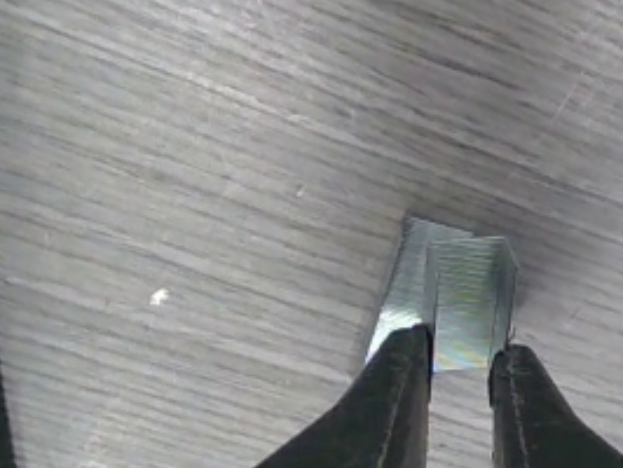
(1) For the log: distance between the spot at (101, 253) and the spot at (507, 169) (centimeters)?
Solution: It comes to 6.9cm.
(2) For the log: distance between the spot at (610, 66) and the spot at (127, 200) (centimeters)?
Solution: It comes to 7.9cm.
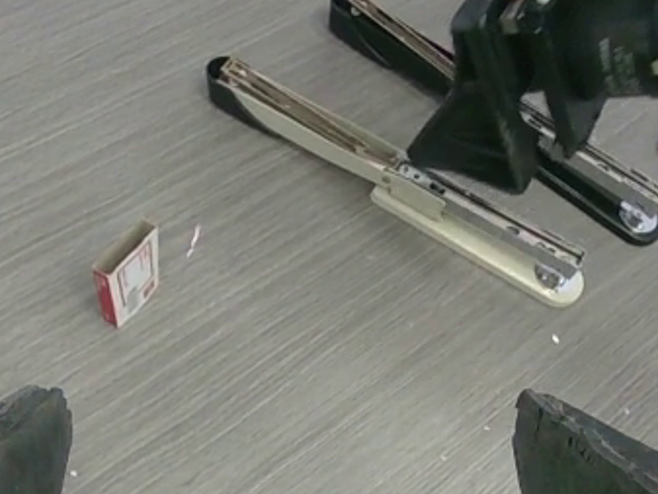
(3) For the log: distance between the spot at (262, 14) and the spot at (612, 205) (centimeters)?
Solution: It comes to 29.1cm.
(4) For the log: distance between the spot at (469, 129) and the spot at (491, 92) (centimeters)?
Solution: It comes to 4.1cm.
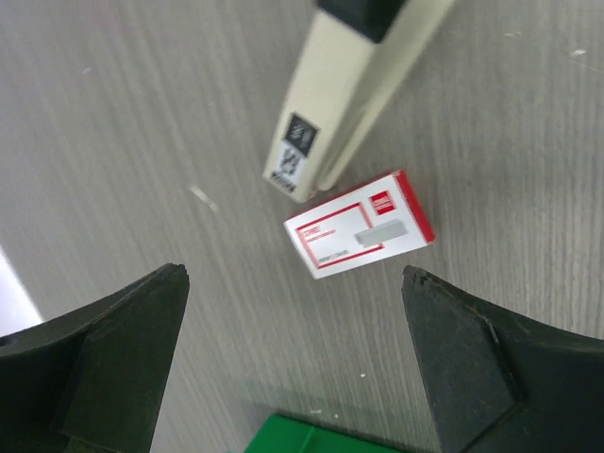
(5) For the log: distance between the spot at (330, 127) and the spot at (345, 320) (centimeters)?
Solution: It comes to 13.8cm.
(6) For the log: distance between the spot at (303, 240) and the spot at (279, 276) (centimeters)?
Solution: It comes to 4.7cm.
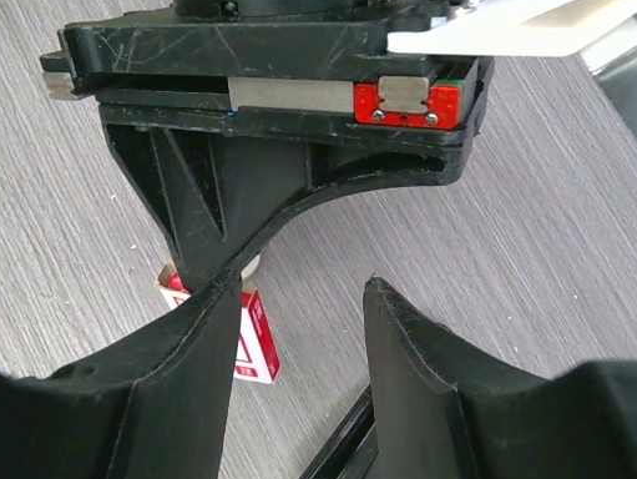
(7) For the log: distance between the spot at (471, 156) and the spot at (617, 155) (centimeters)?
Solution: It comes to 13.1cm.
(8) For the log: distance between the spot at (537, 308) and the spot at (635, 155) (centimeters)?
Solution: It comes to 16.1cm.
